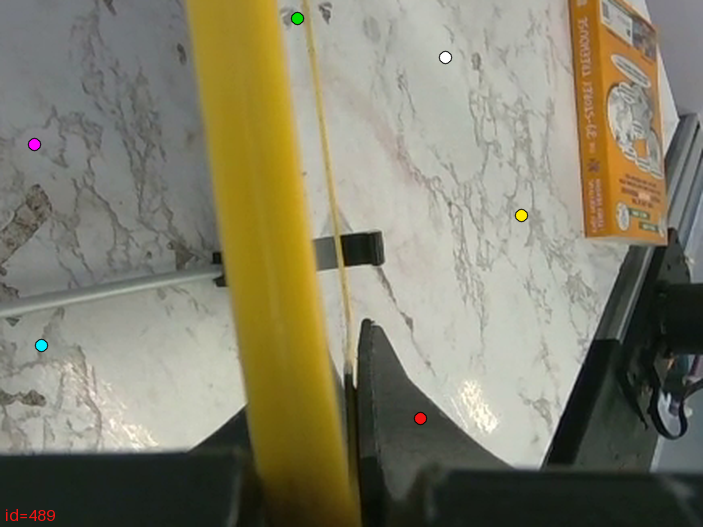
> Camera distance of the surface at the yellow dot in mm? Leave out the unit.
407
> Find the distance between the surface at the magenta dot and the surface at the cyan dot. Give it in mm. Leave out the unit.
60
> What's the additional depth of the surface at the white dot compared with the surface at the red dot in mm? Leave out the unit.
266
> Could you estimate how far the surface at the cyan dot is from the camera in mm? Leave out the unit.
186
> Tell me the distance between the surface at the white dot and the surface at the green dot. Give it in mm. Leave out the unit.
115
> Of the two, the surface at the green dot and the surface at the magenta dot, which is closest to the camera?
surface at the magenta dot
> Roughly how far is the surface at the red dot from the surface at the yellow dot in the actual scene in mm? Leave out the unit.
336
